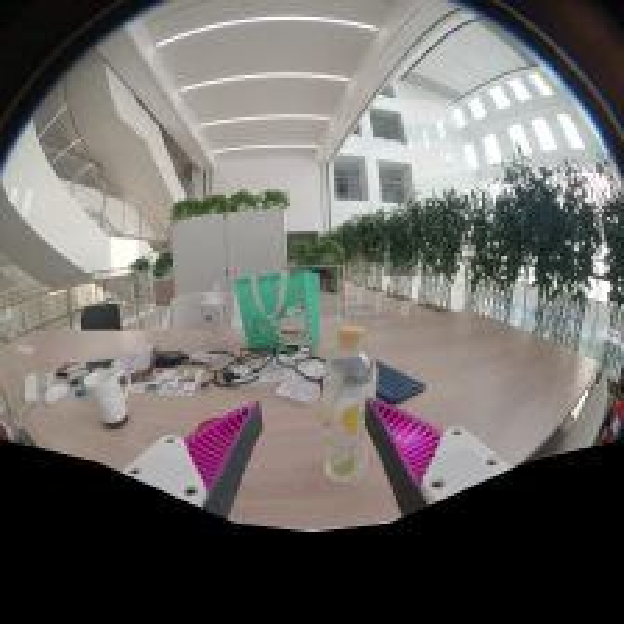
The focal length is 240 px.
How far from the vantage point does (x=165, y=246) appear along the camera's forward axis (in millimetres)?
6183

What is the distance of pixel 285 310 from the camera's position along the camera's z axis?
2.495 feet

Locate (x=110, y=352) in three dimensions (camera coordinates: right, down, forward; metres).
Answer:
(-0.843, 0.173, 0.733)

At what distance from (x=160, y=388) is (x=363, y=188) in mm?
7860

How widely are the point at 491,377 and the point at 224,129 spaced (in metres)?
8.590

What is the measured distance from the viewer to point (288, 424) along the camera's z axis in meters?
0.420

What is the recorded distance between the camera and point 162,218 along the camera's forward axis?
574.9cm

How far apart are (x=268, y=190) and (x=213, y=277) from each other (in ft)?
4.604

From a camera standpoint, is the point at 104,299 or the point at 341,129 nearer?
the point at 104,299

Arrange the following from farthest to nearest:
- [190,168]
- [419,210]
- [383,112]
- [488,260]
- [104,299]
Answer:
[190,168] > [383,112] > [104,299] > [419,210] > [488,260]

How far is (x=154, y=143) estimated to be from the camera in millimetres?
4188

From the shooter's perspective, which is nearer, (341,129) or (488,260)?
(488,260)

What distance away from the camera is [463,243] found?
2.333m

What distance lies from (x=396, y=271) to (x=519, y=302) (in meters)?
2.274

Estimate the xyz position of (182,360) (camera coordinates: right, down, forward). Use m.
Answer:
(-0.421, 0.162, 0.701)

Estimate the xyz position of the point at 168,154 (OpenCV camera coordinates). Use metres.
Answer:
(-4.276, -4.652, 5.103)

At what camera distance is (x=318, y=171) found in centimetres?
770.0

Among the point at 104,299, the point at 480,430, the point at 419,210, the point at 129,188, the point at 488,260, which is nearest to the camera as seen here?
the point at 480,430

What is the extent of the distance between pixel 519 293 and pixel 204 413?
101.82 inches

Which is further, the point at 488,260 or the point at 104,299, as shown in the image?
the point at 104,299

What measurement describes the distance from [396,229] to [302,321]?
339.0 cm

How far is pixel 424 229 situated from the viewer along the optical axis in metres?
2.845

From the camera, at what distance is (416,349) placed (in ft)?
2.435
